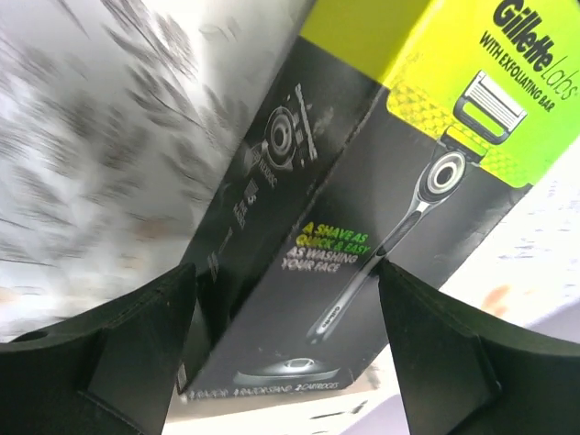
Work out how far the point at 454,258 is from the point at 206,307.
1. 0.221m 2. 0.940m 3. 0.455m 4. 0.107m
4.
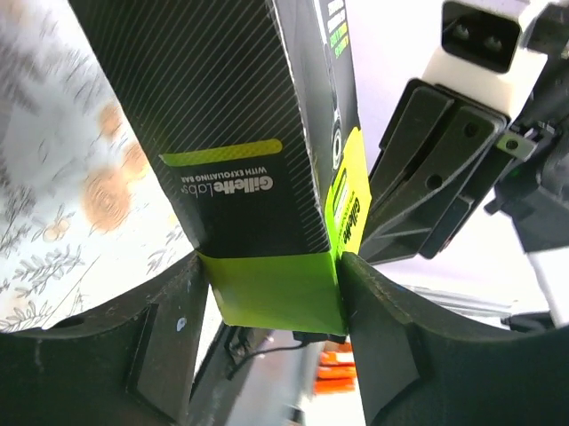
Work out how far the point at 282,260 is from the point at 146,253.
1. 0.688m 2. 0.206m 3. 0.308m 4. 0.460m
2.
